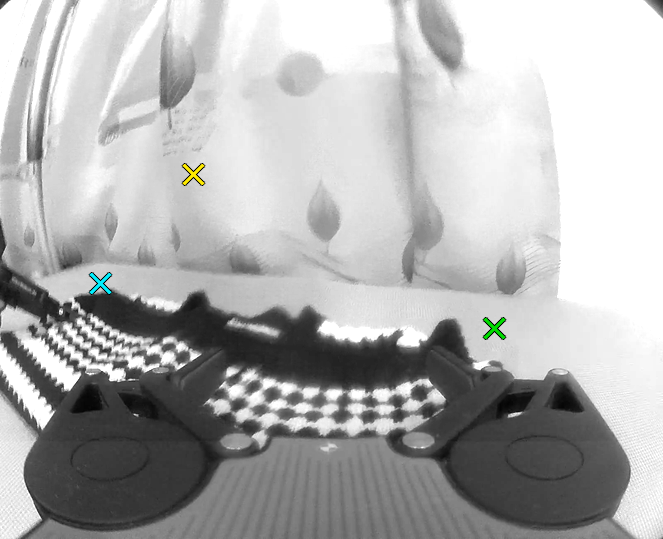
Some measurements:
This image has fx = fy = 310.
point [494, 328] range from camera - 31.4 centimetres
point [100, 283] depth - 45.9 centimetres
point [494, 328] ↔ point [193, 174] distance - 49.4 centimetres
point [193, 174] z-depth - 45.9 centimetres
